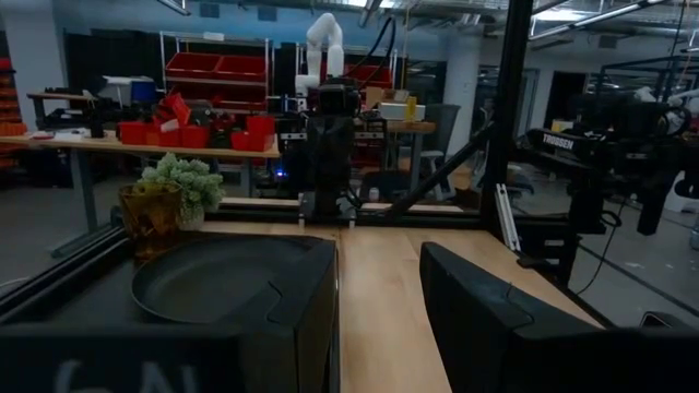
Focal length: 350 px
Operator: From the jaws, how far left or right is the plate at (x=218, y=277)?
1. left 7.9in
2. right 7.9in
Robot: 1
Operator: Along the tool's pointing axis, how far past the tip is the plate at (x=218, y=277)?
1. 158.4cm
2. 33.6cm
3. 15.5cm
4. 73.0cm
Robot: 2
